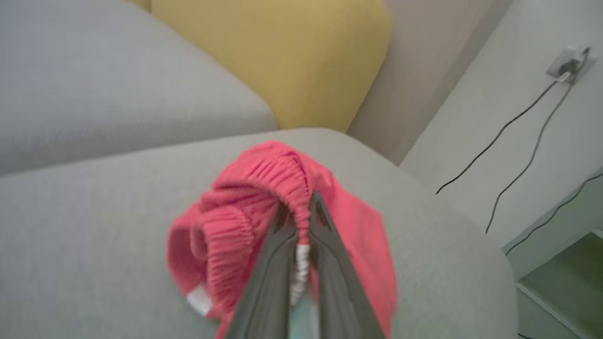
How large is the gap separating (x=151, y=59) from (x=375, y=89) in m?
0.652

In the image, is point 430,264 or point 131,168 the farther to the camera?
point 430,264

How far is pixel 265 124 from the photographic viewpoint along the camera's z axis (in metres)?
0.635

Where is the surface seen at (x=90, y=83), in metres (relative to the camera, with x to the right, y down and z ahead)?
(-0.373, -0.171, 0.388)

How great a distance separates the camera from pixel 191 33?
0.789m

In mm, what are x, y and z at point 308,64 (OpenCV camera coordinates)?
(16, -286, 570)

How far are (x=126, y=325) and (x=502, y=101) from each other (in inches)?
38.83

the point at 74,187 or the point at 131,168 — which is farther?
the point at 131,168

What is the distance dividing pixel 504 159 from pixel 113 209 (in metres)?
0.999

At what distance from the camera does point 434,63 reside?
655mm

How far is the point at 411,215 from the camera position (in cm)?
37.5

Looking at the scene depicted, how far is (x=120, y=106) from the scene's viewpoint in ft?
1.270

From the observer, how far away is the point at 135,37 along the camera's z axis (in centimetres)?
63.6

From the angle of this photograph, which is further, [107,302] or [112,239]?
[112,239]

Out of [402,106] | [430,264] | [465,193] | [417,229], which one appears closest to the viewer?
[430,264]

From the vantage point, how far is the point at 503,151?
73.2cm

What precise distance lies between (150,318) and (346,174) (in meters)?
0.341

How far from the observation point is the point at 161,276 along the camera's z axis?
0.569ft

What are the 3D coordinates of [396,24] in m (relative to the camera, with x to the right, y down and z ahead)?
(0.285, -0.468, 0.677)

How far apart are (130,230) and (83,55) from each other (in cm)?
47.9

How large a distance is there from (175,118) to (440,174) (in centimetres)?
93.6

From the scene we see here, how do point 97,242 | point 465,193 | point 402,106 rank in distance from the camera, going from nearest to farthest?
1. point 97,242
2. point 402,106
3. point 465,193

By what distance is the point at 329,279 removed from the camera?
66 mm
